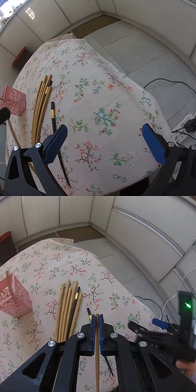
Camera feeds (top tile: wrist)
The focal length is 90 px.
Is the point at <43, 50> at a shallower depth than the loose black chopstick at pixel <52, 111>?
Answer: no
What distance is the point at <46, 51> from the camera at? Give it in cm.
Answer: 34.3 centimeters
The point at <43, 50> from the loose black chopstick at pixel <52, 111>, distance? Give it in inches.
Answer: 13.6 inches
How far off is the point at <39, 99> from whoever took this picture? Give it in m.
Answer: 0.224 meters
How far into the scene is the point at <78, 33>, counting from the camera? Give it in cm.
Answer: 80.8 centimeters
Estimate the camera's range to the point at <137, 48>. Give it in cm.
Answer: 48.2 centimeters
